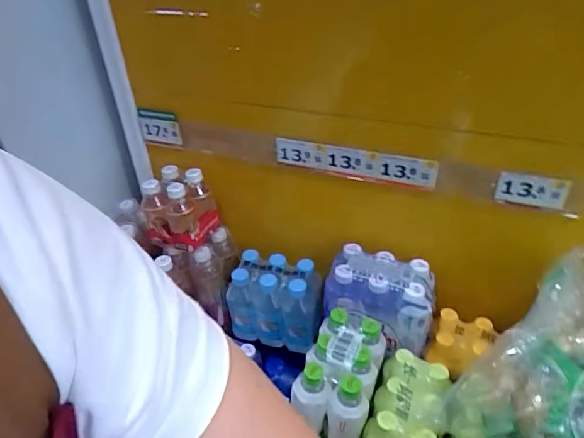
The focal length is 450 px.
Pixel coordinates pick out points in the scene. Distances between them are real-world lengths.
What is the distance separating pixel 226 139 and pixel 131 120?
21.0cm

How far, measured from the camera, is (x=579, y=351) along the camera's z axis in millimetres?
587

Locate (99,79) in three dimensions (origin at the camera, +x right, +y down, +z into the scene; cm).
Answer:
(-36.6, -26.5, 83.8)

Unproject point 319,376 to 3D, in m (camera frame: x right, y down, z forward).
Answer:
(0.040, 0.228, 0.646)

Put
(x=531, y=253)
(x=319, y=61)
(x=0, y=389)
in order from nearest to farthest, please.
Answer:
(x=0, y=389), (x=319, y=61), (x=531, y=253)

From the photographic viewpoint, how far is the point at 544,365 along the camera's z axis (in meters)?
0.58

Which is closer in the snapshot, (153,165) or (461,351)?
(461,351)

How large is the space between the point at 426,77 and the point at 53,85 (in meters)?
0.74

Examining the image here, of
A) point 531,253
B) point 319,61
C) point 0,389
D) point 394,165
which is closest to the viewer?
point 0,389

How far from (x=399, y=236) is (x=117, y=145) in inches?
23.39

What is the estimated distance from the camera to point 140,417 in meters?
0.18

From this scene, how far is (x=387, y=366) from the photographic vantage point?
0.74m

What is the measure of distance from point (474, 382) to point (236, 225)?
563 millimetres

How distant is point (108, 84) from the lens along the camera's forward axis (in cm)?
83.8

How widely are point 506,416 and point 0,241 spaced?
23.71 inches

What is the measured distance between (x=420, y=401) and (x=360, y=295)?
178mm

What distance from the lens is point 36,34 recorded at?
0.86m

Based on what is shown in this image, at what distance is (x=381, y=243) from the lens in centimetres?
90.7

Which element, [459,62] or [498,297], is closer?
[459,62]

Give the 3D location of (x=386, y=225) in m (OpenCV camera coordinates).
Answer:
(0.182, 0.013, 0.867)

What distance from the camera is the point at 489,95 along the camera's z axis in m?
0.68

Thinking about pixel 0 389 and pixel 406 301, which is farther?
pixel 406 301

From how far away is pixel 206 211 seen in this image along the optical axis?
82.9 cm
